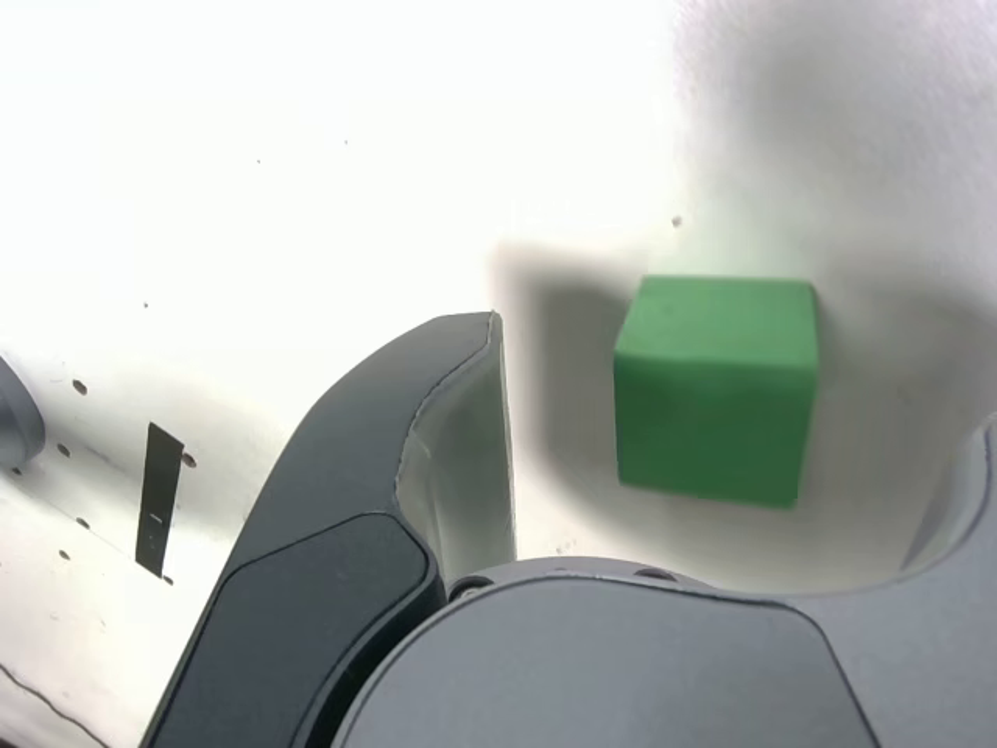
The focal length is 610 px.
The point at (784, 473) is 4.1 centimetres above the table.
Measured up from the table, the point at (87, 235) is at 0.0 centimetres.
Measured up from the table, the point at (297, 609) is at 12.3 centimetres.
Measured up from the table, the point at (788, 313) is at 1.8 centimetres.
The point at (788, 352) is 3.5 centimetres above the table.
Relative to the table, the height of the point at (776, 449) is 4.1 centimetres.
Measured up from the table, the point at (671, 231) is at 0.0 centimetres.
